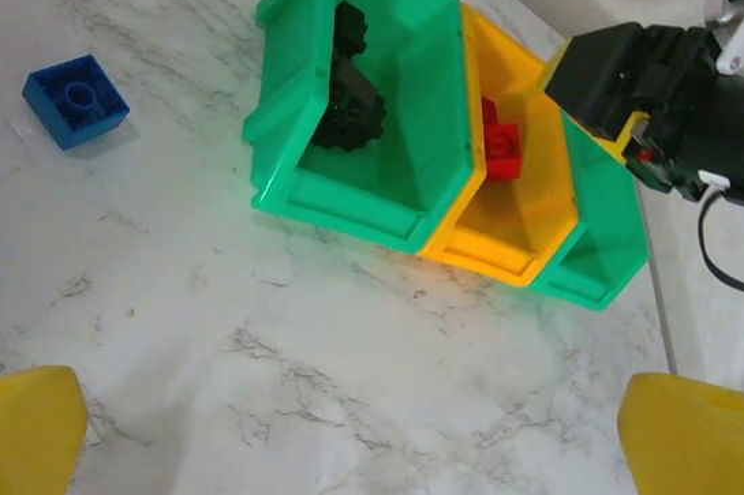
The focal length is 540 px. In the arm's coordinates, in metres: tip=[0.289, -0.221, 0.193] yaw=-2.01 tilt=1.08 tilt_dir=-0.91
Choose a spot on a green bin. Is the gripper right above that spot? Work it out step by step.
Green bin: pixel (417, 168)
Spot straight below the gripper: (72, 421)
Offset right in the picture: about 0.170 m
Offset up in the picture: about 0.164 m
Picture right, in the arm's axes = (cos(yaw), sin(yaw)) = (cos(-2.01), sin(-2.01)) = (-0.425, -0.905)
Picture up, in the arm's axes = (-sin(yaw), cos(yaw)) = (0.905, -0.425)
Move = offset right * picture right + offset up * picture up = 0.170 * (-0.425, -0.905) + 0.164 * (0.905, -0.425) = (0.076, -0.224) m
Target = tip + move = (0.289, -0.221) + (0.076, -0.224) = (0.365, -0.445) m
Length of the move = sqrt(0.076^2 + (-0.224)^2) = 0.237 m
Lined up (within 0.02 m)? 0.237 >= 0.02, so no
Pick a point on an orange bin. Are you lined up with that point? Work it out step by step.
Orange bin: pixel (471, 239)
Spot straight below the gripper: (72, 421)
Offset right in the picture: about 0.217 m
Offset up in the picture: about 0.125 m
Picture right, in the arm's axes = (cos(yaw), sin(yaw)) = (cos(-2.01), sin(-2.01)) = (-0.425, -0.905)
Picture up, in the arm's axes = (-sin(yaw), cos(yaw)) = (0.905, -0.425)
Move = offset right * picture right + offset up * picture up = 0.217 * (-0.425, -0.905) + 0.125 * (0.905, -0.425) = (0.021, -0.250) m
Target = tip + move = (0.289, -0.221) + (0.021, -0.250) = (0.310, -0.471) m
Length of the move = sqrt(0.021^2 + (-0.250)^2) = 0.251 m
Lined up (within 0.02 m)? 0.251 >= 0.02, so no
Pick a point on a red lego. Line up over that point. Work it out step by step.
Red lego: pixel (501, 137)
Spot straight below the gripper: (72, 421)
Offset right in the picture: about 0.249 m
Offset up in the picture: about 0.214 m
Picture right, in the arm's axes = (cos(yaw), sin(yaw)) = (cos(-2.01), sin(-2.01)) = (-0.425, -0.905)
Picture up, in the arm's axes = (-sin(yaw), cos(yaw)) = (0.905, -0.425)
Move = offset right * picture right + offset up * picture up = 0.249 * (-0.425, -0.905) + 0.214 * (0.905, -0.425) = (0.088, -0.316) m
Target = tip + move = (0.289, -0.221) + (0.088, -0.316) = (0.377, -0.537) m
Length of the move = sqrt(0.088^2 + (-0.316)^2) = 0.328 m
Lined up already (within 0.02 m)? 0.328 >= 0.02, so no
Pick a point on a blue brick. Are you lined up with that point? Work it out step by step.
Blue brick: pixel (70, 96)
Spot straight below the gripper: (72, 421)
Offset right in the picture: about -0.033 m
Offset up in the picture: about 0.139 m
Picture right, in the arm's axes = (cos(yaw), sin(yaw)) = (cos(-2.01), sin(-2.01)) = (-0.425, -0.905)
Picture up, in the arm's axes = (-sin(yaw), cos(yaw)) = (0.905, -0.425)
Move = offset right * picture right + offset up * picture up = -0.033 * (-0.425, -0.905) + 0.139 * (0.905, -0.425) = (0.140, -0.029) m
Target = tip + move = (0.289, -0.221) + (0.140, -0.029) = (0.429, -0.250) m
Length of the move = sqrt(0.140^2 + (-0.029)^2) = 0.143 m
Lined up (within 0.02 m)? 0.143 >= 0.02, so no
